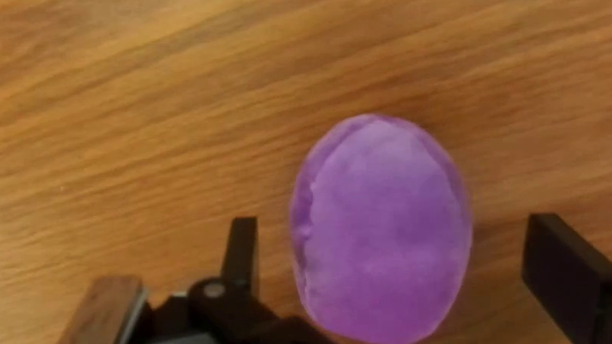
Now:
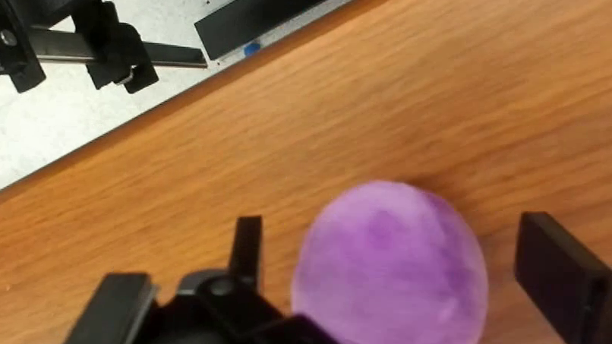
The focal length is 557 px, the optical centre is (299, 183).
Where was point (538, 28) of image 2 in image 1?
out of view
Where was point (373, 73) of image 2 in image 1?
out of view
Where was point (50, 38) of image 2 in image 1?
out of view
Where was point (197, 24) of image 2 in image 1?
out of view
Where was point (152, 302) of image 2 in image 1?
on the gripper
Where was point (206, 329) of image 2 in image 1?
on the gripper
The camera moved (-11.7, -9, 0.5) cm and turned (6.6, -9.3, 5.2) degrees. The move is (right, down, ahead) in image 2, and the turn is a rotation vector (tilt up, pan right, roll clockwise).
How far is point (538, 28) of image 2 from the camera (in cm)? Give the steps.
Match in image 1: out of view, so can't triangulate
Depth by eye ≈ 18.1 cm
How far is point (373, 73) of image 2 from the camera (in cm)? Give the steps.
Match in image 1: out of view, so can't triangulate
Depth by eye ≈ 19.7 cm
